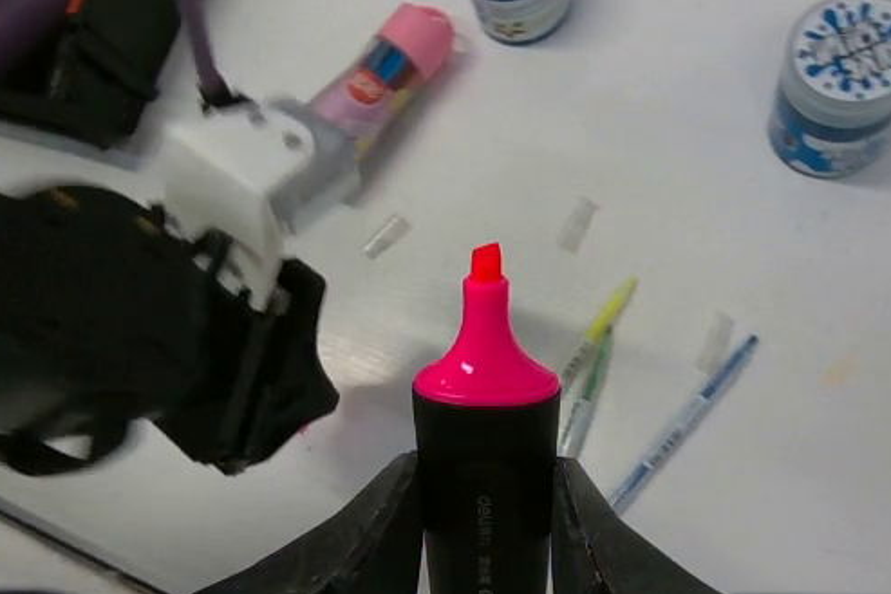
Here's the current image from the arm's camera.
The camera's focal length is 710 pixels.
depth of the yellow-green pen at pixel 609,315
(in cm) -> It's about 40.5 cm away.
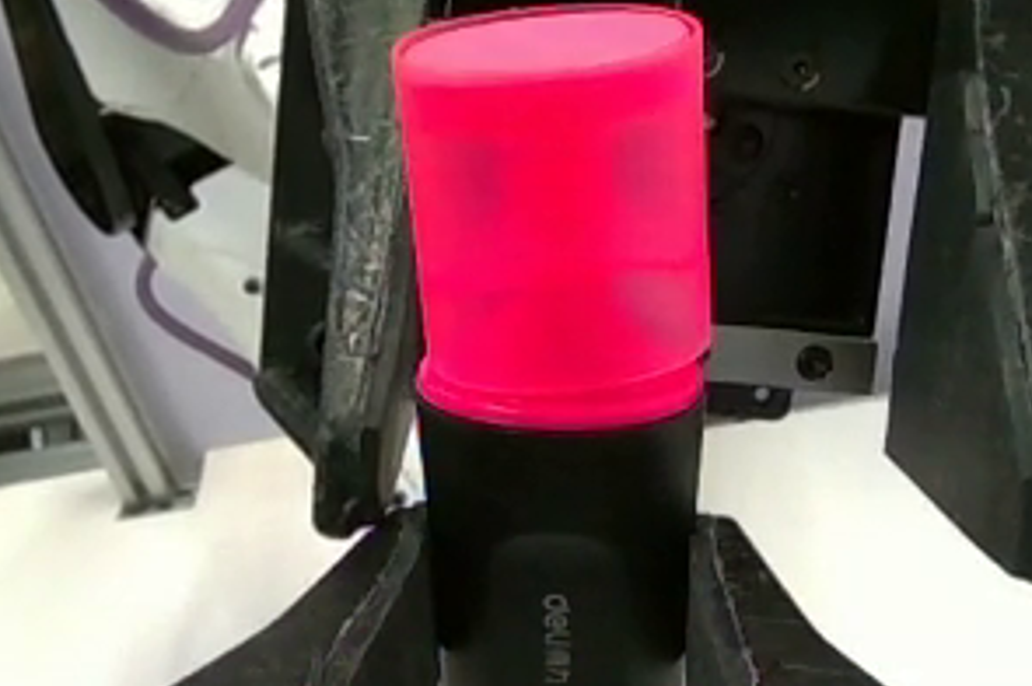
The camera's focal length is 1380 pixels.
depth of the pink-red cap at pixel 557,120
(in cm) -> It's about 11.2 cm away.
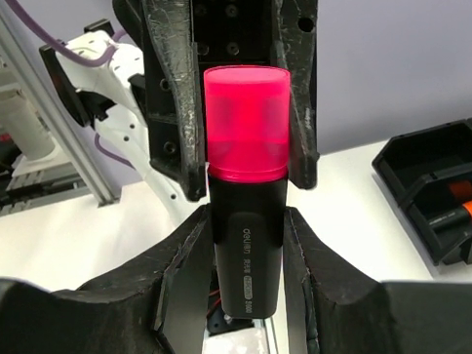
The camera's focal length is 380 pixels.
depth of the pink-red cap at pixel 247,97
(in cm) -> It's about 11.2 cm away.
